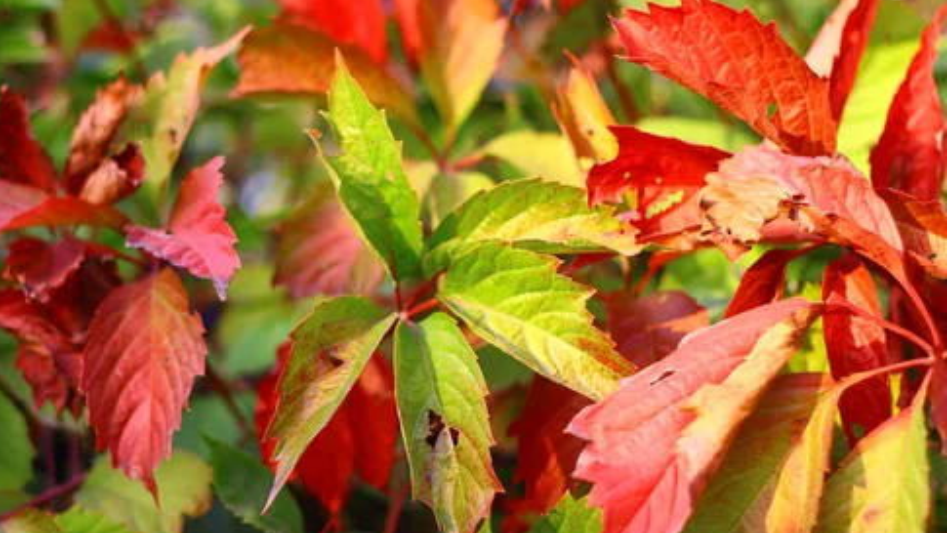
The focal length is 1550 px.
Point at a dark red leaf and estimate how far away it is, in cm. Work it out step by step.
Position in the image: (141, 371)
Edges: (129, 475), (159, 272)
Apparent span = sqrt((159 - 129)^2 + (475 - 272)^2) = 205 px
Actual span: about 7.0 cm
Depth = focal length * actual span / apparent span = 1550 * 7.0 / 205 = 52.9 cm
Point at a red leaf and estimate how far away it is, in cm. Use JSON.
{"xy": [678, 426], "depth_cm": 44.7}
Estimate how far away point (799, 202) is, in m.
0.464
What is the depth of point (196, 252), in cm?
52.6
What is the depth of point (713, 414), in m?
0.449
